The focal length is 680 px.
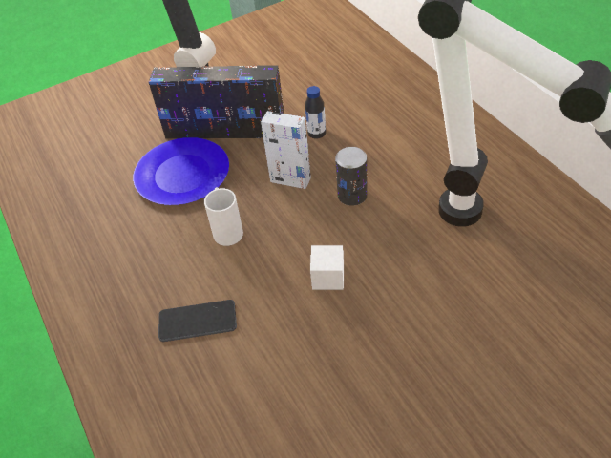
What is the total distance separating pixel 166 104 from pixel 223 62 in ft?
1.129

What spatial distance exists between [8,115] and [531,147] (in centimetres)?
134.1

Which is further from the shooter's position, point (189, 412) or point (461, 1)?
point (189, 412)

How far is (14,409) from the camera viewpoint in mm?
2236

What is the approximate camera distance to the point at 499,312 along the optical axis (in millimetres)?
1300

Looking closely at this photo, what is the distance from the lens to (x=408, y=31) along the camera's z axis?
1.849 metres

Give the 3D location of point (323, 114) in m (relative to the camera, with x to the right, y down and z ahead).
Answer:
(0.042, -0.271, 1.625)

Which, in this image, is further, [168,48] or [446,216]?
[168,48]

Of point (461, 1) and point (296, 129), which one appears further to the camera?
point (296, 129)

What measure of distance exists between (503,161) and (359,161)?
369mm

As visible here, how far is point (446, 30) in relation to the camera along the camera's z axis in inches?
44.37

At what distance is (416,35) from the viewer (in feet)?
5.977

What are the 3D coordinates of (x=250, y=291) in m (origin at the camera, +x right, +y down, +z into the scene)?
(-0.111, 0.126, 1.377)

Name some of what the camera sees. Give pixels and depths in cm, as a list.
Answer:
- plate (180, 171): 162.1 cm
- phone (197, 321): 133.0 cm
- mug (225, 218): 140.1 cm
- box (215, 100): 160.6 cm

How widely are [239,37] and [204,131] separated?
1.445 feet

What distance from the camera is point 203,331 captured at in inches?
51.67

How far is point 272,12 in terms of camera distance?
205.8 centimetres

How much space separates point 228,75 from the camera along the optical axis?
5.154 ft
